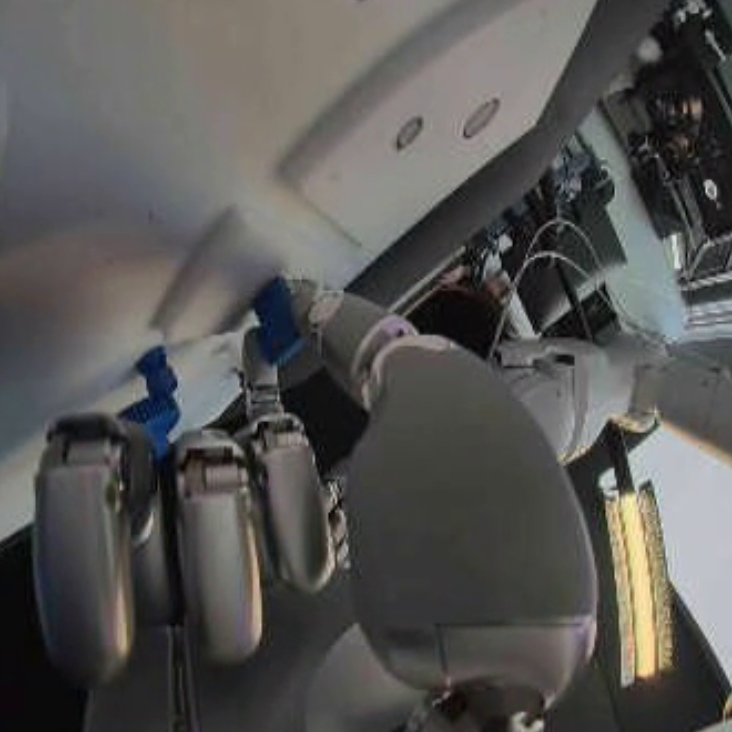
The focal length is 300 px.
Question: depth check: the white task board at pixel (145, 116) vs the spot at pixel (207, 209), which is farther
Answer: The spot at pixel (207, 209)

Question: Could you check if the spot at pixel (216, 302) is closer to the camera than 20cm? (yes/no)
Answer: Yes

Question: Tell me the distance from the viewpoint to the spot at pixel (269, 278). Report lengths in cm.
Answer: 12cm

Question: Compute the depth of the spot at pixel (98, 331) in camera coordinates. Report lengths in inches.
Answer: 3in

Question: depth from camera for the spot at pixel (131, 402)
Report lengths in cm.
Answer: 12cm

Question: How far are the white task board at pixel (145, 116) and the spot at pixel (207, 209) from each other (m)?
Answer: 0.03m

